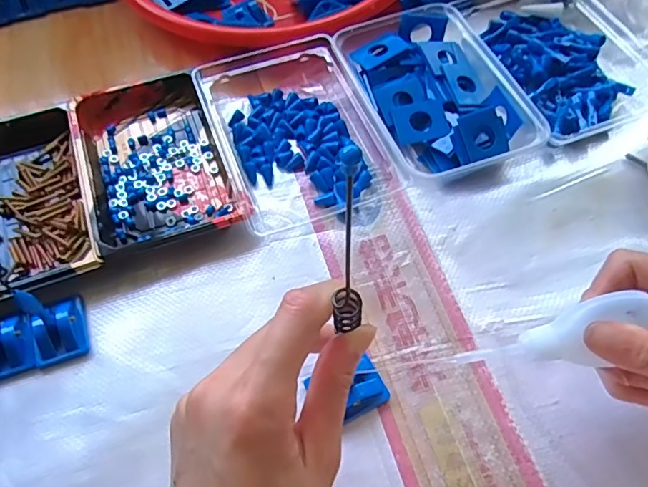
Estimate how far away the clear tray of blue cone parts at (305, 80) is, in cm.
41.7
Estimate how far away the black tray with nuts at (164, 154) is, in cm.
40.8
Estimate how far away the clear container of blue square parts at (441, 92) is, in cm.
41.8
